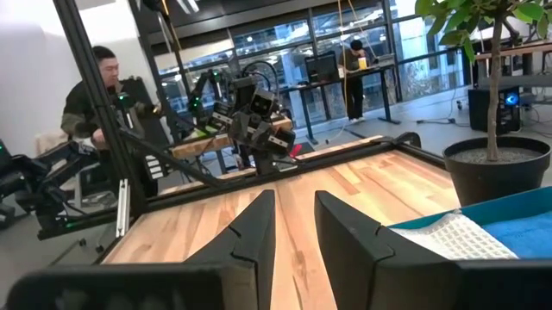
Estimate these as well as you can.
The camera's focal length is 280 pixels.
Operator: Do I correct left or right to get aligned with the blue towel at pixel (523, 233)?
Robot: Right.
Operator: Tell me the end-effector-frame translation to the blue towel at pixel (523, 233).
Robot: 247 millimeters right, then 121 millimeters down, then 145 millimeters forward.
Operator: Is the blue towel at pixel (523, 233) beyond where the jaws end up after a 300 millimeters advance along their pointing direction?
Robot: No.
